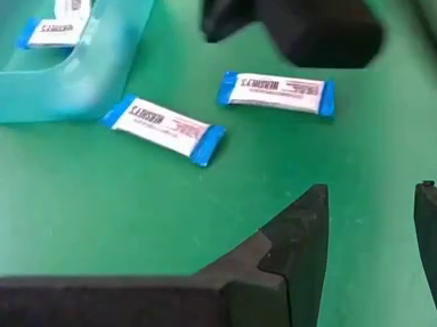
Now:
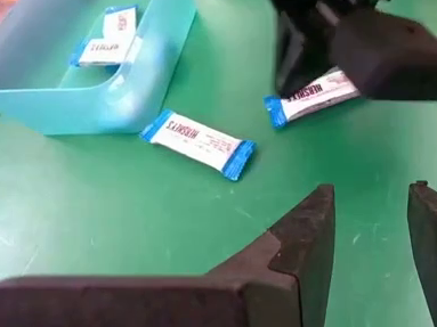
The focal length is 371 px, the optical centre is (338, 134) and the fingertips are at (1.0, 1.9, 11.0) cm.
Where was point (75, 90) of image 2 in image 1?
[25, 74]
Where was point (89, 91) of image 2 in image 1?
[41, 76]
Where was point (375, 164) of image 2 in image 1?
[346, 146]
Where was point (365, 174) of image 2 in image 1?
[336, 157]
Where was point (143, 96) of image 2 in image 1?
[102, 80]
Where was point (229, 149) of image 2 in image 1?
[197, 134]
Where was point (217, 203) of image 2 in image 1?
[186, 191]
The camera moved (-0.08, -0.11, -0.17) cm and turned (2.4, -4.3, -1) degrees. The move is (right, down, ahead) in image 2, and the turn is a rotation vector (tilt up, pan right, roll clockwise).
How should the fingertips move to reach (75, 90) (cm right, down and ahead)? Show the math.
Match in image 1: (25, 74)
Lens distortion: small
With the camera's turn undone = (25, 74) rotated by (-2.4, 4.3, 1) degrees = (72, 88)
Shift in x = 72 - 75 = -3 px, too small to triangulate
Estimated depth ~ 25.4 cm
Right of the camera ~ -18.3 cm
Down from the camera ~ -3.1 cm
Offset = (right, down, depth) - fingertips = (-18.3, -3.1, 25.4) - (1.0, 1.9, 11.0) = (-19.3, -5.0, 14.4) cm
Is that point where the fingertips would close? no
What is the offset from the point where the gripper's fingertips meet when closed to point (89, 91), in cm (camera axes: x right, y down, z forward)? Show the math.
Match in image 1: (41, 76)
Lens distortion: small
With the camera's turn undone = (41, 76) rotated by (-2.4, 4.3, 1) degrees = (87, 90)
Shift in x = 87 - 89 = -2 px, too small to triangulate
Estimated depth ~ 25.7 cm
Right of the camera ~ -17.5 cm
Down from the camera ~ -3.0 cm
Offset = (right, down, depth) - fingertips = (-17.5, -3.0, 25.7) - (1.0, 1.9, 11.0) = (-18.5, -4.9, 14.7) cm
Is that point where the fingertips would close? no
